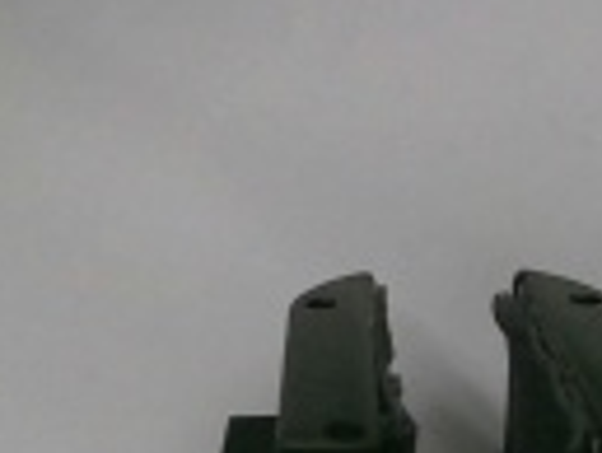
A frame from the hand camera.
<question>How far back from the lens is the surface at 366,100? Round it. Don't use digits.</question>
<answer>Fifteen centimetres.</answer>
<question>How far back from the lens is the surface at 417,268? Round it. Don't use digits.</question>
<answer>Thirteen centimetres.</answer>
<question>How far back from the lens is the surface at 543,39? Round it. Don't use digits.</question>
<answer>Fifteen centimetres.</answer>
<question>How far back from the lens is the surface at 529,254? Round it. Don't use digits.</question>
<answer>Thirteen centimetres.</answer>
